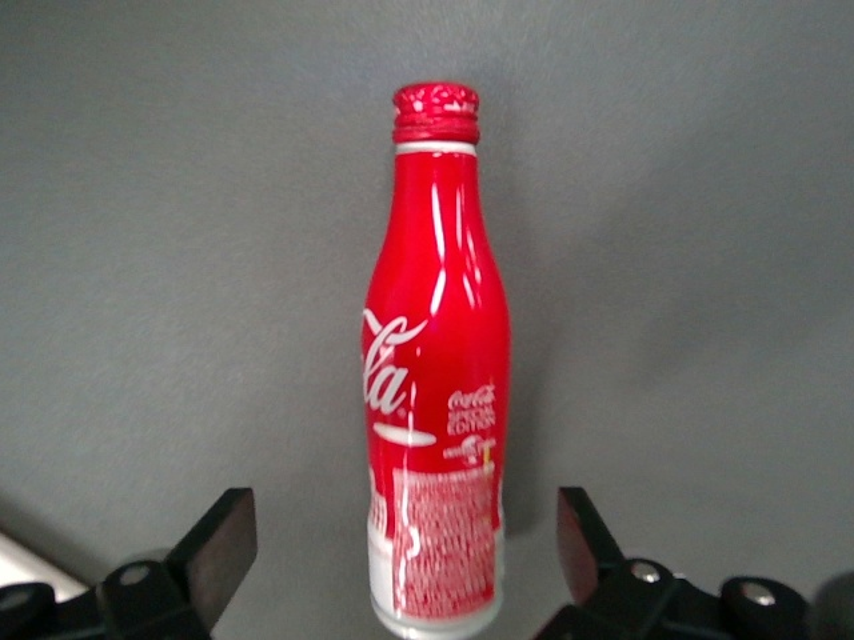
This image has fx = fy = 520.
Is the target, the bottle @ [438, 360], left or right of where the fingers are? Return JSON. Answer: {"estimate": "right"}
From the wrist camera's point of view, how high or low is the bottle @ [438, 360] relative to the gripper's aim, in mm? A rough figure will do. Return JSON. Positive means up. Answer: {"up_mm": 44}
